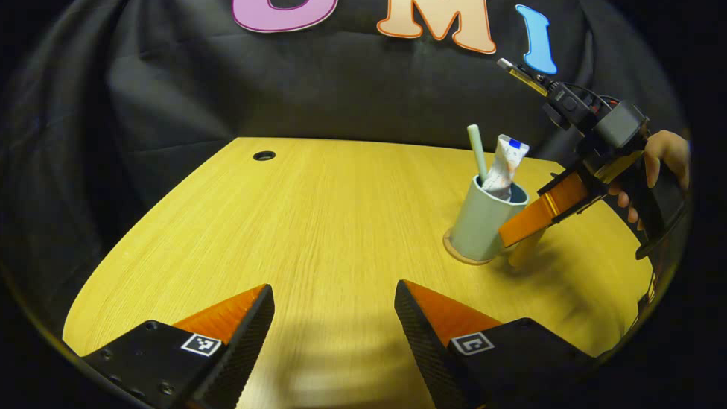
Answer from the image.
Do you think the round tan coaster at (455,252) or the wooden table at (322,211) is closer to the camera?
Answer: The round tan coaster is closer to the camera.
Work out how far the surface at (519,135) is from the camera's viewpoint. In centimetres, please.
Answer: The camera is 58.1 cm from the surface at (519,135).
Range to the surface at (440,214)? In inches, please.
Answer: It's about 15.4 in away.
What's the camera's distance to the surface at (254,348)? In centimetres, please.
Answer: About 9.0 cm from the camera.
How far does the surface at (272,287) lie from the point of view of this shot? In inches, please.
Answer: Maybe 9.2 in.
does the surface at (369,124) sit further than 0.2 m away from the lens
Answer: Yes
